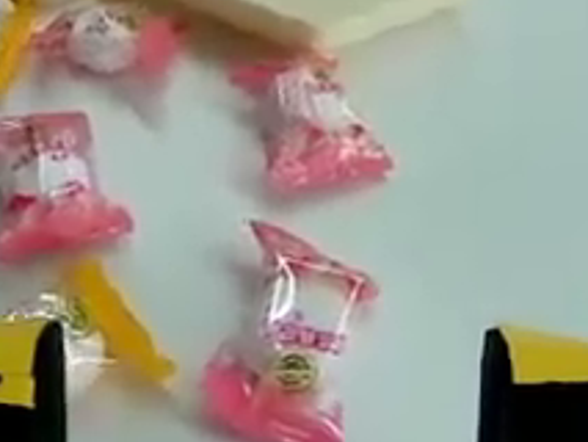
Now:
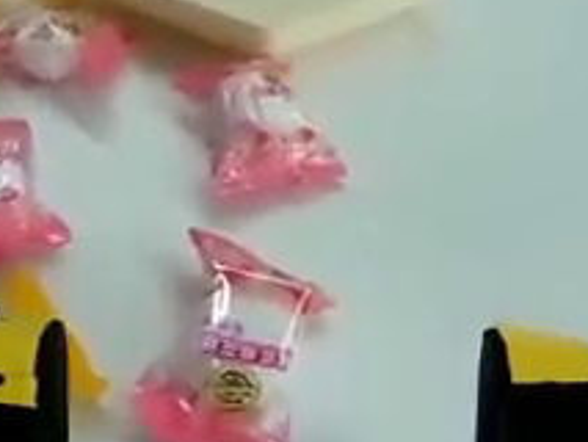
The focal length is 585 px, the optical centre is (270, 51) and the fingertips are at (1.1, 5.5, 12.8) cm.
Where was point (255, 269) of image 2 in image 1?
[314, 260]
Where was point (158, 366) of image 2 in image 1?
[225, 349]
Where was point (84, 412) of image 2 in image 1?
[149, 395]
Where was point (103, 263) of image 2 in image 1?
[165, 254]
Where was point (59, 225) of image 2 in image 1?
[123, 217]
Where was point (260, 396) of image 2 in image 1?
[317, 378]
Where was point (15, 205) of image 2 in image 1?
[81, 199]
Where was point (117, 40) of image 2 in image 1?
[168, 32]
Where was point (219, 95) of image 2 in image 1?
[274, 91]
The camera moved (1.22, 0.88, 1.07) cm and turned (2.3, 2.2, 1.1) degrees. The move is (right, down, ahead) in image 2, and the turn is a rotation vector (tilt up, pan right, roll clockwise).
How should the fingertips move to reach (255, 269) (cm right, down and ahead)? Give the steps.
Same point in image 1: (314, 260)
Lens distortion: too large to triangulate
Depth ≈ 15.7 cm
Right of the camera ≈ -0.4 cm
Down from the camera ≈ 6.1 cm
From the fingertips = (right, down, depth) - fingertips = (-0.4, 6.1, 15.7) - (1.1, 5.5, 12.8) = (-1.5, 0.6, 2.9) cm
Between the fingers? no
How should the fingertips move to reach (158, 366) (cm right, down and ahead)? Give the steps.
Same point in image 1: (225, 349)
Lens distortion: too large to triangulate
Depth ≈ 13.7 cm
Right of the camera ≈ -3.0 cm
Down from the camera ≈ 8.3 cm
From the fingertips = (right, down, depth) - fingertips = (-3.0, 8.3, 13.7) - (1.1, 5.5, 12.8) = (-4.1, 2.8, 0.9) cm
Between the fingers? no
